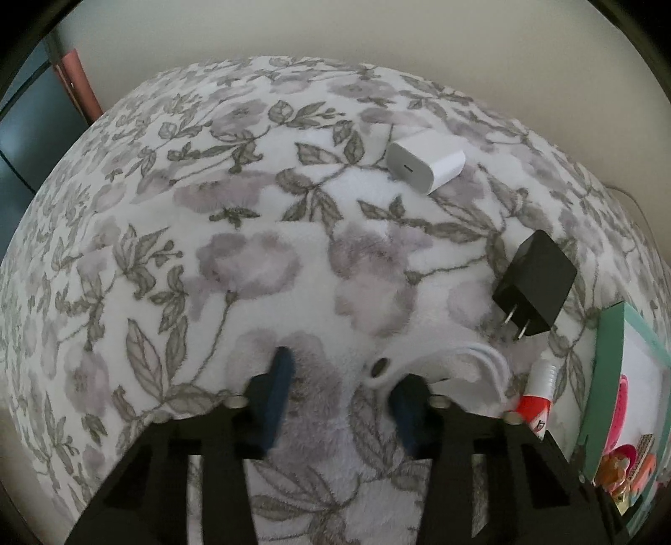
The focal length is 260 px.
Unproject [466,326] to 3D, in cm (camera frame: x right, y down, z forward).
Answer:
(7.3, 2.1, 12.8)

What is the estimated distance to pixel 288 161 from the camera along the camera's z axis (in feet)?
0.573

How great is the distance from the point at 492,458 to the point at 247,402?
0.274 ft

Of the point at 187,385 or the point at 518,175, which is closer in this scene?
the point at 187,385

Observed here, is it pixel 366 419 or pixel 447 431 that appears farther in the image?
pixel 366 419

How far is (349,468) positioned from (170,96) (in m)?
0.499

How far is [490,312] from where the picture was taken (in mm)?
131

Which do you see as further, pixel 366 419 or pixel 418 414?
pixel 366 419

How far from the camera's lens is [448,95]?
0.220m

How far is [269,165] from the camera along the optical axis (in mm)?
174

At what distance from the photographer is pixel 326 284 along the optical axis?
138 mm

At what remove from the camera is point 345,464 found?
0.344 feet

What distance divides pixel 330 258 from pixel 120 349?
152mm

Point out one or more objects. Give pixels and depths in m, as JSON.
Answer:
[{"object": "floral blanket", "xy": [260, 268], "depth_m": 0.143}, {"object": "white watch", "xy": [440, 367], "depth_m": 0.121}]

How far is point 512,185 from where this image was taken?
0.544 ft

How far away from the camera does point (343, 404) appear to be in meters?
0.116

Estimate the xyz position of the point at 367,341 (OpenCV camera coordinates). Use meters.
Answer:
(0.016, 0.027, 0.127)

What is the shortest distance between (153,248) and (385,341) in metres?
0.165
